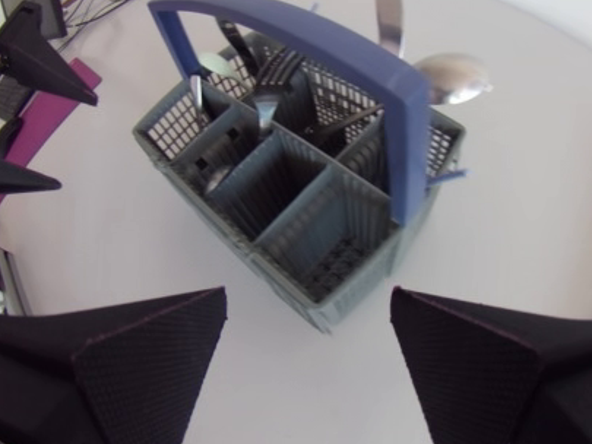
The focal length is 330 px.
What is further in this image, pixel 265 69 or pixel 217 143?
pixel 217 143

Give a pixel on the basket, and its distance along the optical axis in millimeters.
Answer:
(298, 170), 243 millimeters

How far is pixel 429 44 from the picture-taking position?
389mm

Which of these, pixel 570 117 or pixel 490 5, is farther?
pixel 490 5

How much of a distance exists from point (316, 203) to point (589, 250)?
28.8 cm

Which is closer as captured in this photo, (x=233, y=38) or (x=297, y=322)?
(x=233, y=38)

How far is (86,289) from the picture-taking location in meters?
0.338

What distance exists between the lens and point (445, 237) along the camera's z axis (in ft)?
0.928

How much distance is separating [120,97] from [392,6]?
0.478m

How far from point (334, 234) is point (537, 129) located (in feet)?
0.920

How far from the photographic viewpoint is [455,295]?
0.260 meters

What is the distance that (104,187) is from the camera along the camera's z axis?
1.305ft

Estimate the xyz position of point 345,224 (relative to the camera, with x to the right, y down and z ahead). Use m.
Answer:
(0.040, 0.002, 0.269)

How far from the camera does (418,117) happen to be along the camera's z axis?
10.8cm

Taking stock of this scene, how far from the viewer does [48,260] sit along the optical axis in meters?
0.371

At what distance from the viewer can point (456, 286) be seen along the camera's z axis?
0.263 meters

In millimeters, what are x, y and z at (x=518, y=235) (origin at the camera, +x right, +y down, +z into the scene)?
(211, 15, 266)
